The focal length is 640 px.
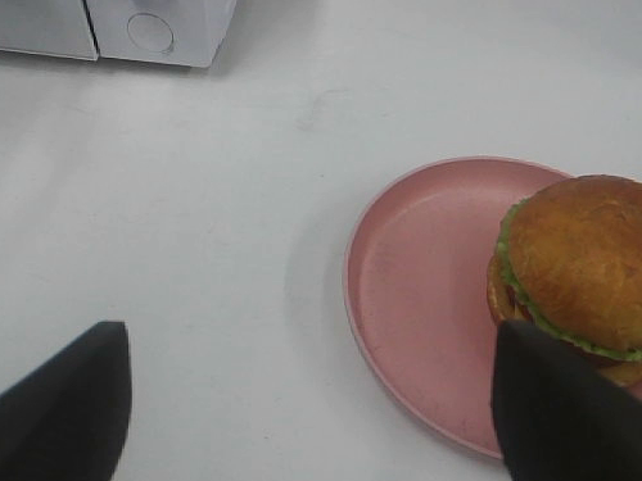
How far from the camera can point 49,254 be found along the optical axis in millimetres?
418

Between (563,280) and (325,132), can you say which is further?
(325,132)

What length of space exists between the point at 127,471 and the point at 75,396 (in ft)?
0.899

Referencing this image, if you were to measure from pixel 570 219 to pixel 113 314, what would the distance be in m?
0.266

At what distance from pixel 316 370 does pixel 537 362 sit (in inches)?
11.06

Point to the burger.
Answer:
[602, 266]

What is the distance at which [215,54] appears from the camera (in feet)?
1.685

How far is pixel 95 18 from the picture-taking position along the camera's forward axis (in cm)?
48.6

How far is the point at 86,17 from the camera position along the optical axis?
48.6cm

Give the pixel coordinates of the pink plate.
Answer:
(423, 287)

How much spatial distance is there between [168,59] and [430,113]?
0.216 metres

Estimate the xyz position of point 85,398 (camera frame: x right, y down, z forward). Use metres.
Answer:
(-0.035, 0.023, 0.096)

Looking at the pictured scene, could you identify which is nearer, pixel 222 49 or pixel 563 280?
pixel 563 280

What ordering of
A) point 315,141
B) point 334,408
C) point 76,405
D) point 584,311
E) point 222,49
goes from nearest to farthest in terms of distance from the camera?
point 76,405
point 584,311
point 334,408
point 315,141
point 222,49

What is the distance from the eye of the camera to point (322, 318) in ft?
1.302

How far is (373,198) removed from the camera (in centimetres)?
45.8

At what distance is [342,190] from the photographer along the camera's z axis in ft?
1.510

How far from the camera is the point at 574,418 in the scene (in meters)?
0.093

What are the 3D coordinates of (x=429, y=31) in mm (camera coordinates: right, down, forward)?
(100, -192, 580)
